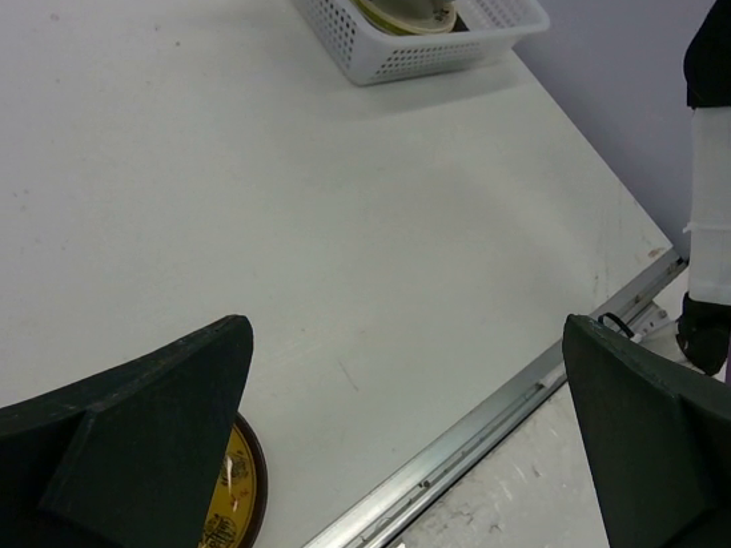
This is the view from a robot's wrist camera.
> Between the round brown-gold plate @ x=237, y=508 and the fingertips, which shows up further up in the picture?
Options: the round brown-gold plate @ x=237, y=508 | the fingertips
the fingertips
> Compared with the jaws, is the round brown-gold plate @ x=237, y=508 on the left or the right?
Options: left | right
left
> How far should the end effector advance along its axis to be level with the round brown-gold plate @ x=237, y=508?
1.5 cm
